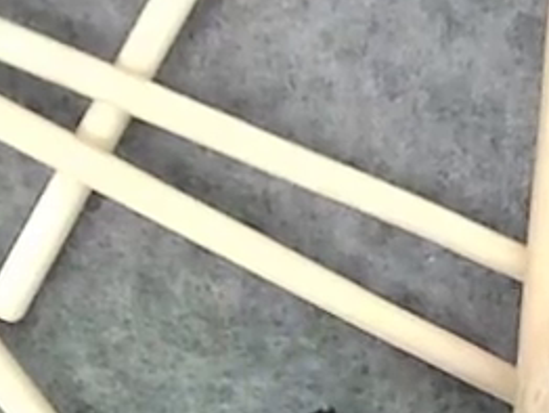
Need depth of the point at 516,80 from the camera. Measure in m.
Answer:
0.156 metres.
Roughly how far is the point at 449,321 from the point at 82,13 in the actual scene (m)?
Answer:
0.074 metres.
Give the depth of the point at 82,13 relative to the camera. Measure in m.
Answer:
0.154 metres.
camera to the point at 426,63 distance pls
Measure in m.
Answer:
0.156 metres.
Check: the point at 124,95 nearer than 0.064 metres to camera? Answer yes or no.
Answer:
No.
